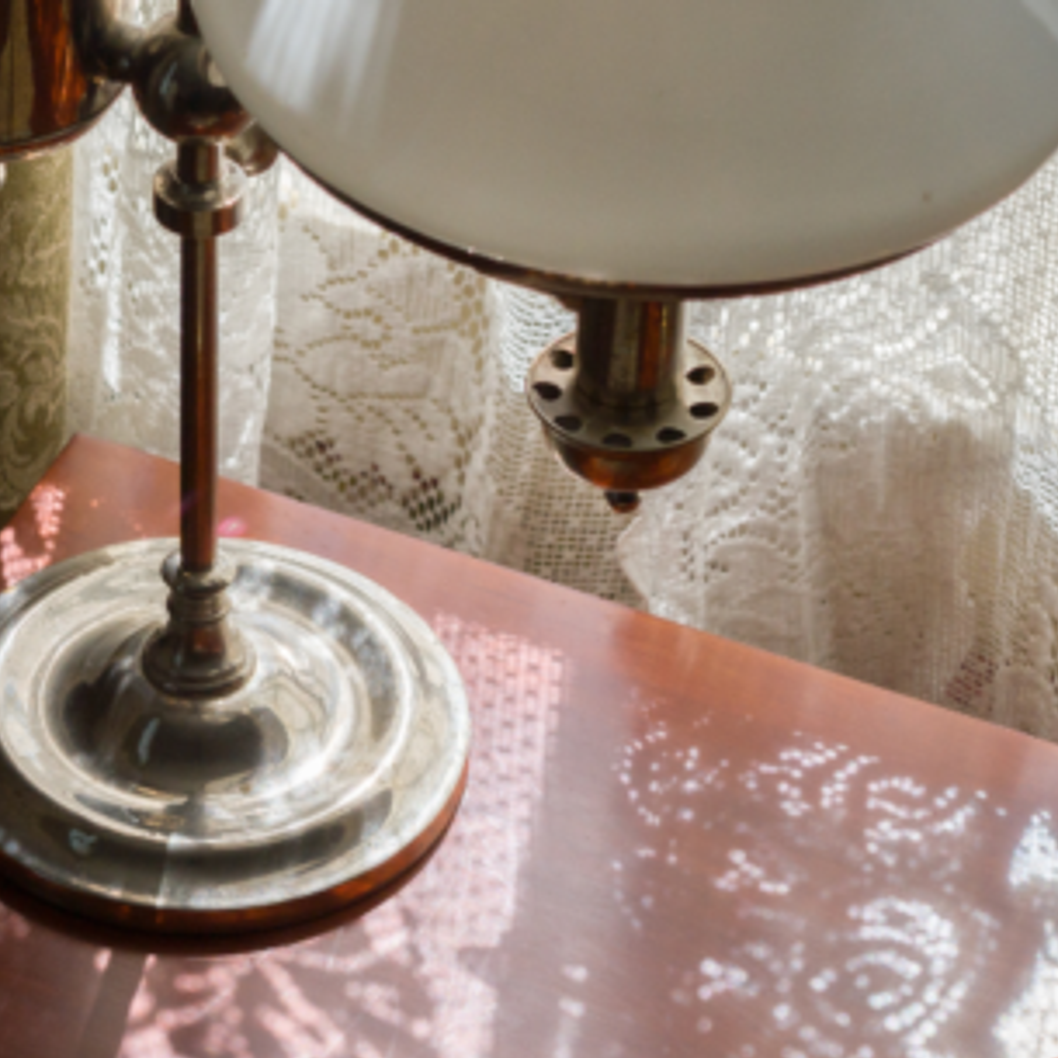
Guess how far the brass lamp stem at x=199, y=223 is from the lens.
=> about 92 centimetres
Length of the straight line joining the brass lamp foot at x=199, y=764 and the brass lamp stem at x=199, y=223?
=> about 19 centimetres
